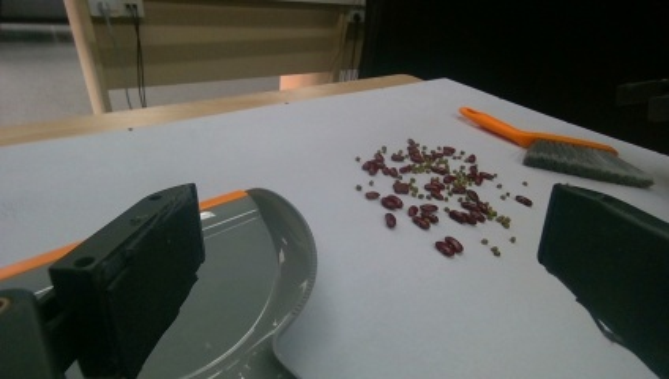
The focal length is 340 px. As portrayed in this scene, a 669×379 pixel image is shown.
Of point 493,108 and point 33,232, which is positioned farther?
point 493,108

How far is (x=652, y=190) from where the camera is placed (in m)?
0.397

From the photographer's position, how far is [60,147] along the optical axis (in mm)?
315

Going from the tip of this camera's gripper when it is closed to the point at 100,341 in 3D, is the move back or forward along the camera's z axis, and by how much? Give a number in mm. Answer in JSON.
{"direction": "back", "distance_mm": 55}

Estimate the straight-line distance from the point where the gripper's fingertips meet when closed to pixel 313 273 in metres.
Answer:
0.087

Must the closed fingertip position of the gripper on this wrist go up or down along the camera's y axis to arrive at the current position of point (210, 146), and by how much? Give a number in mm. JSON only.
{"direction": "up", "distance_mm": 47}

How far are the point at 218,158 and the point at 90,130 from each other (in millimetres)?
164

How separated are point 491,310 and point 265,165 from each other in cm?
22.9

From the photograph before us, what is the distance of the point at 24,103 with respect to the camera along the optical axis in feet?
6.225

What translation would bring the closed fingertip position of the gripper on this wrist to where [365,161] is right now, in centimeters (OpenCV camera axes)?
(2.3, -3.2, 25.7)

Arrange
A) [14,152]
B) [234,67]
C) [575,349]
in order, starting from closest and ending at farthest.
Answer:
[575,349]
[14,152]
[234,67]

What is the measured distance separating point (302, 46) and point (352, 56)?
0.300 m

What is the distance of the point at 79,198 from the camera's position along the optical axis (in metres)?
0.258

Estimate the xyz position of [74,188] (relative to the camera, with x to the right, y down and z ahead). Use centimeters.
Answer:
(-20.4, -0.1, 26.7)

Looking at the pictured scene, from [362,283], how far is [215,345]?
96 mm

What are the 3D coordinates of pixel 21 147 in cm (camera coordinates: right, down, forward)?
(-28.3, -3.8, 30.7)

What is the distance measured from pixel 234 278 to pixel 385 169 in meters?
0.198

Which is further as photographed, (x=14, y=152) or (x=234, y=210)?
(x=14, y=152)

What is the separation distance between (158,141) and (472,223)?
314 millimetres

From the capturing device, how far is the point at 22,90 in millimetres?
2015

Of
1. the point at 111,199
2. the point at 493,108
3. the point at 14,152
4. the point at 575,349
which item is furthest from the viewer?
the point at 493,108

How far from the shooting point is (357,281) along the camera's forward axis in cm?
22.6

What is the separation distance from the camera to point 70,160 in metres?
0.299

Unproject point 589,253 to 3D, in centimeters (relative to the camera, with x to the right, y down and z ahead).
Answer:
(6.0, 1.5, 8.0)

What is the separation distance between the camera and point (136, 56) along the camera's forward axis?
134.4 cm

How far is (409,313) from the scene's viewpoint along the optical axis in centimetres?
21.0
